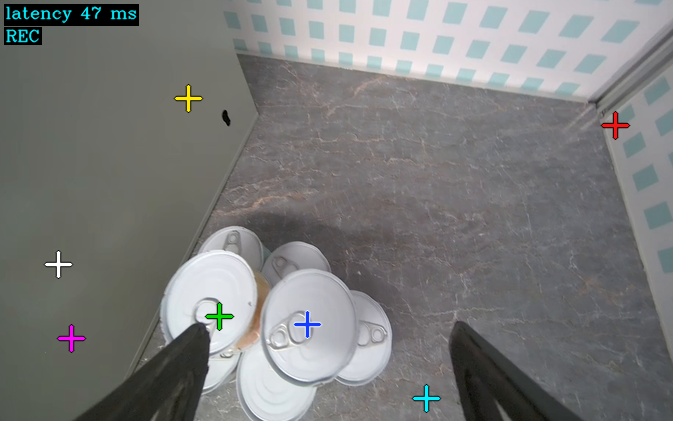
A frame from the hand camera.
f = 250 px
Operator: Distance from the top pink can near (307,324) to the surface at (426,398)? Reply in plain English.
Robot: The distance is about 18.0 centimetres.
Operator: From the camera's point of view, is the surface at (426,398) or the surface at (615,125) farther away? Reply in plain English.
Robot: That's the surface at (615,125).
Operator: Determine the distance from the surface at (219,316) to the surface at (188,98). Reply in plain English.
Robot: About 22.5 centimetres.
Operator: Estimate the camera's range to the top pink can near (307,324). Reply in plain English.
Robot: Somewhere near 18.8 centimetres.
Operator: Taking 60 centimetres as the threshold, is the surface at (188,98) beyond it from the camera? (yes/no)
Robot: no
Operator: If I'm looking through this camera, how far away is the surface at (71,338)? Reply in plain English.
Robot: The camera is 20.7 centimetres from the surface at (71,338).
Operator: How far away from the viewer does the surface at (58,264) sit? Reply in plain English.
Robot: Roughly 18.6 centimetres.
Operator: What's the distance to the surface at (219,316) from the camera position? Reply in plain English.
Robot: The camera is 19.0 centimetres from the surface at (219,316).
